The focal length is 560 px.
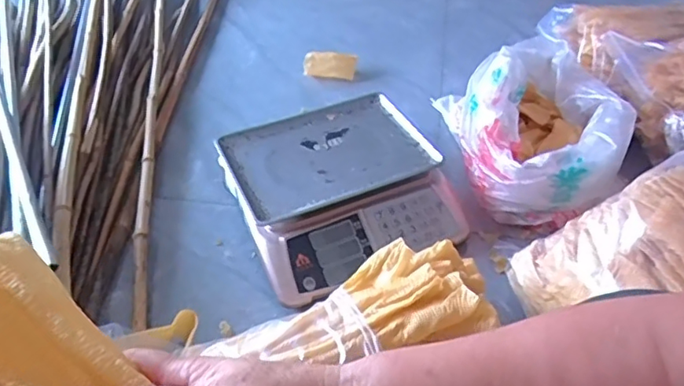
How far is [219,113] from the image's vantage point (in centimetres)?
123.3

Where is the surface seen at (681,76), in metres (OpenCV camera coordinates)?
(0.568, -0.196, 0.936)

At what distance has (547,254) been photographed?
80.3cm

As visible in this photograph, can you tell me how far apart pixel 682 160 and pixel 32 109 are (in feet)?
3.515

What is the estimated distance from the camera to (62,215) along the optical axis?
866 millimetres

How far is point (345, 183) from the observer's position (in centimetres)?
91.5

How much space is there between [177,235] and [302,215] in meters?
0.245

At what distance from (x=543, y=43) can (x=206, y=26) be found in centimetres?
85.7

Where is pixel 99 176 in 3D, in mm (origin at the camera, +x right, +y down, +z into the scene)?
(-437, -30, 1007)

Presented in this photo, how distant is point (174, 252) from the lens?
37.31 inches

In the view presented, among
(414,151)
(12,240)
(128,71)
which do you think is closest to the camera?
(12,240)

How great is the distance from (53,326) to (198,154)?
0.863 m

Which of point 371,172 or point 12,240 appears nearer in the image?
point 12,240

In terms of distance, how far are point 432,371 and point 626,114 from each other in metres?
0.824

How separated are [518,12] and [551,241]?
849 millimetres

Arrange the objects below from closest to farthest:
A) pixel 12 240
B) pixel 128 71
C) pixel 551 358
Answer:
1. pixel 551 358
2. pixel 12 240
3. pixel 128 71

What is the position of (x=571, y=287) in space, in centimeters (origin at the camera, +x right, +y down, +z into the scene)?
(30.2, 12.4, 73.6)

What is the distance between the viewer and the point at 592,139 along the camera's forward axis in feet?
2.866

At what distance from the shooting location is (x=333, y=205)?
899mm

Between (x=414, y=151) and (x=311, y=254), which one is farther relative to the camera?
(x=414, y=151)

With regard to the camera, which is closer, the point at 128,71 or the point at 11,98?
the point at 11,98

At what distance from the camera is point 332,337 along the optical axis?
626mm

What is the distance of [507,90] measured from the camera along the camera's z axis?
1019 millimetres
